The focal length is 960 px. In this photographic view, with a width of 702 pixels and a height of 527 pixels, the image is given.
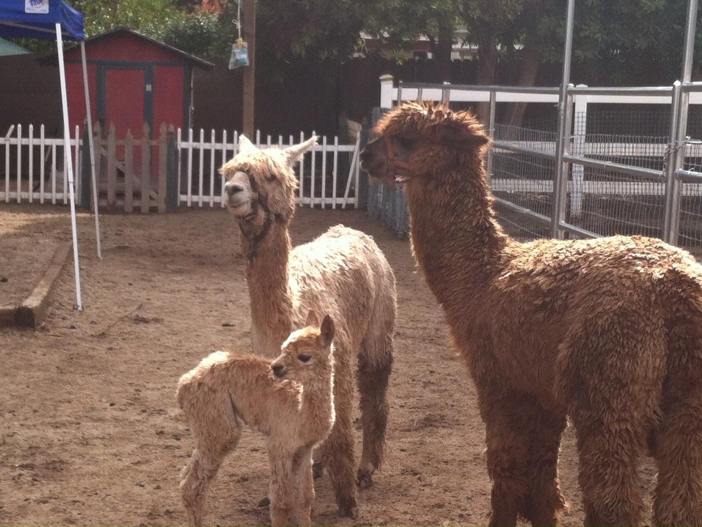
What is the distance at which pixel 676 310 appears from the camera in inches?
131

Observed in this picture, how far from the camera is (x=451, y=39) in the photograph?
739 inches

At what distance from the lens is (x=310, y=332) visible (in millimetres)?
4063

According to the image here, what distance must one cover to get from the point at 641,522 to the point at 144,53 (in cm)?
1517

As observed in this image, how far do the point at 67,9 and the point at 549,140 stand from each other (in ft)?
17.5

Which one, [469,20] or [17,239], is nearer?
[17,239]

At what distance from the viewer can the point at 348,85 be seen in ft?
66.1

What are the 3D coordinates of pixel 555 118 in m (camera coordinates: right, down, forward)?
(3.76, -2.66, 17.62)

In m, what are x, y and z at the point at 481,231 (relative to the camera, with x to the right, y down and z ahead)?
(0.56, -0.14, 4.13)

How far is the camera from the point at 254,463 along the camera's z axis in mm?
5328

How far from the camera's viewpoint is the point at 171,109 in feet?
56.5

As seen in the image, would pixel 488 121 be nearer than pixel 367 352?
No

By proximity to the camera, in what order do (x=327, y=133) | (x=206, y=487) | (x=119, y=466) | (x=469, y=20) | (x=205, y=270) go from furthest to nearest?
(x=327, y=133) > (x=469, y=20) > (x=205, y=270) > (x=119, y=466) > (x=206, y=487)

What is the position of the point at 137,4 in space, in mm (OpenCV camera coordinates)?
(-6076, -7377, 27299)

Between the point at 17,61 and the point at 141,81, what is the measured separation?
3638 mm

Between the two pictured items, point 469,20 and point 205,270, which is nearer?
point 205,270

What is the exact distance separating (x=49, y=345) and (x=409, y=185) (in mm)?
4235

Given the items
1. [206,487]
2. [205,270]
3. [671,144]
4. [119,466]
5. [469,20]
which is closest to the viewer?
[206,487]

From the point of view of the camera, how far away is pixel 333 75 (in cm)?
1997

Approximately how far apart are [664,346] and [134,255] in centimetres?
882

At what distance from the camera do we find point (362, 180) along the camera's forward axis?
15758 mm

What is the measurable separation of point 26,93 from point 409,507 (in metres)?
16.8

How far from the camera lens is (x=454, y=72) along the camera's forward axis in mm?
20296
